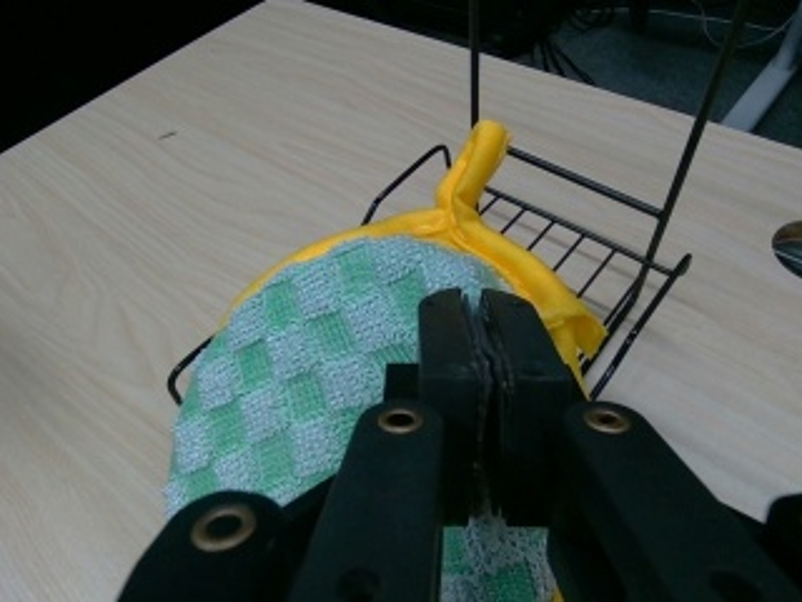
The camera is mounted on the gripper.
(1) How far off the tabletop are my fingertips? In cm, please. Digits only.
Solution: 15.1
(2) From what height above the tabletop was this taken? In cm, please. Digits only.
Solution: 24.5
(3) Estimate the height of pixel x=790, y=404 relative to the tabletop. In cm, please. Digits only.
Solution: 0.0
